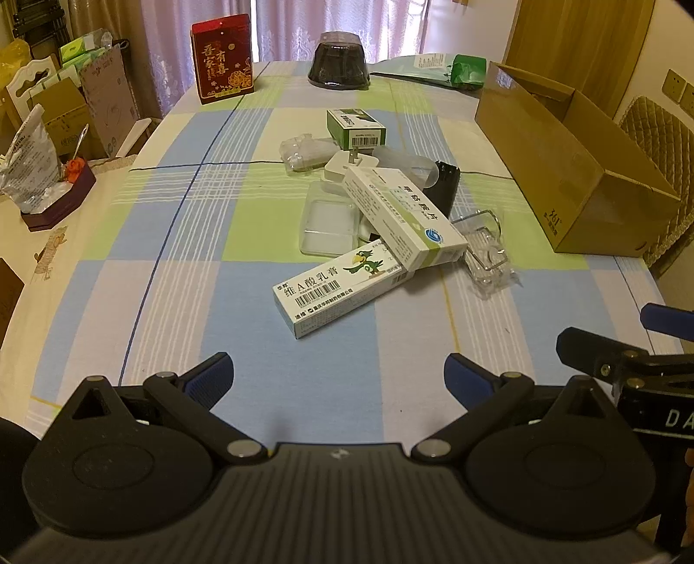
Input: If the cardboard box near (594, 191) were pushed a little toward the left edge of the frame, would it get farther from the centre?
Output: no
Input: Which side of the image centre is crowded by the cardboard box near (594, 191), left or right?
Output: right
